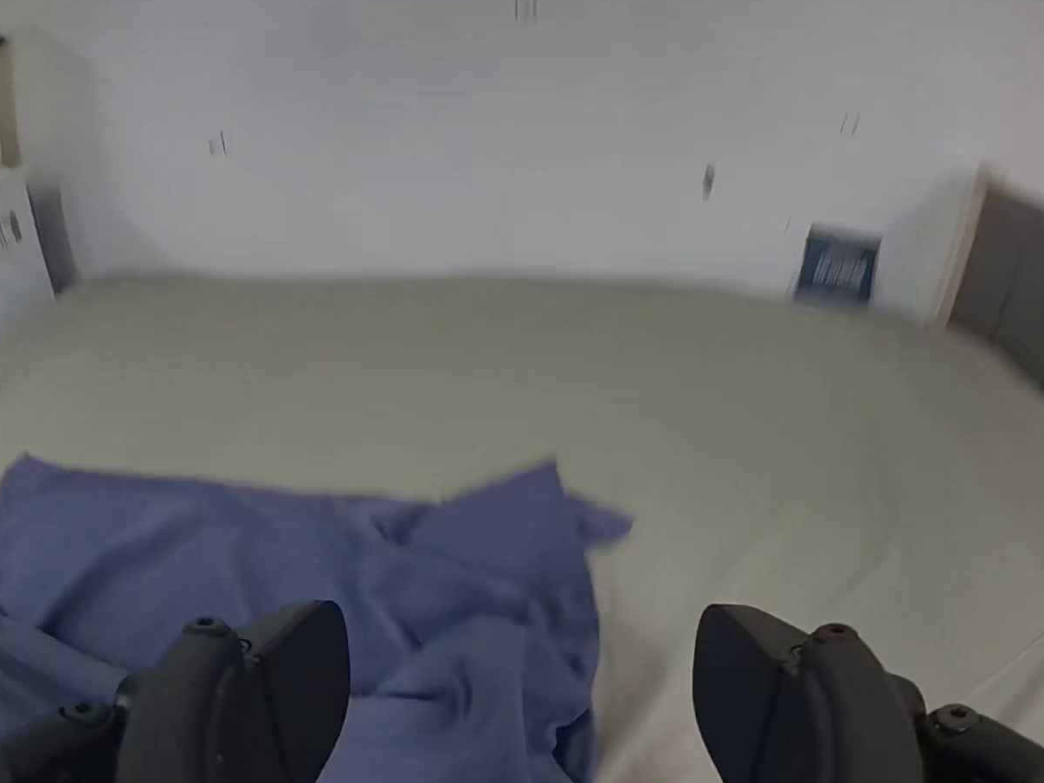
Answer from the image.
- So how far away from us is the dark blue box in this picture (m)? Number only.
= 0.847
